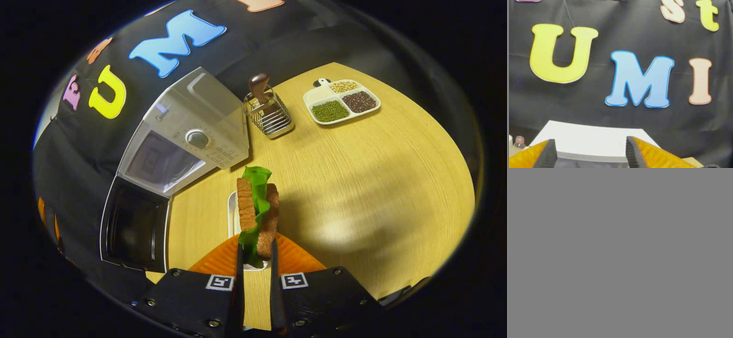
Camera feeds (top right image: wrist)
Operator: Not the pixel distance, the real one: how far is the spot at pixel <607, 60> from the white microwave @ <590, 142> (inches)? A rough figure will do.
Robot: 19
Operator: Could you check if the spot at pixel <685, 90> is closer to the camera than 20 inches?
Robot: no
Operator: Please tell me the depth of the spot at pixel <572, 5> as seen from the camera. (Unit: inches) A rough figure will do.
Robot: 31
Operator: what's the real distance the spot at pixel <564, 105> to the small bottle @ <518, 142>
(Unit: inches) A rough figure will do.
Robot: 13
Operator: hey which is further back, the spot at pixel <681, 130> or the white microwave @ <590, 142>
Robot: spot at pixel <681, 130>
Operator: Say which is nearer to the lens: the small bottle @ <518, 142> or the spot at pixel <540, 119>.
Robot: small bottle @ <518, 142>
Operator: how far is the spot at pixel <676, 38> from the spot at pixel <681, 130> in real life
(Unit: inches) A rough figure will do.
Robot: 25
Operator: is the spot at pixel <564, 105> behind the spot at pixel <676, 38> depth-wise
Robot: no
